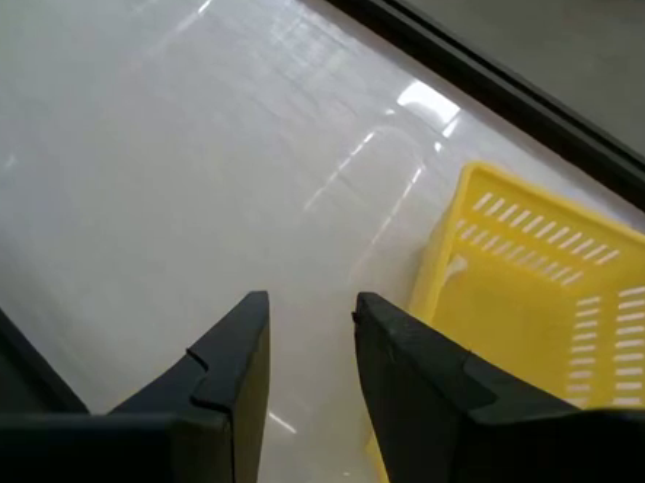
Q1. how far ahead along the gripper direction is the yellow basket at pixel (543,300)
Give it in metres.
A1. 0.14 metres in the pointing direction.

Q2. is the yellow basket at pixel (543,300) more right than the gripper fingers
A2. yes

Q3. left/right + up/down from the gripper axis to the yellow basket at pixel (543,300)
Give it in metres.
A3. It's 0.14 metres right and 0.07 metres down.

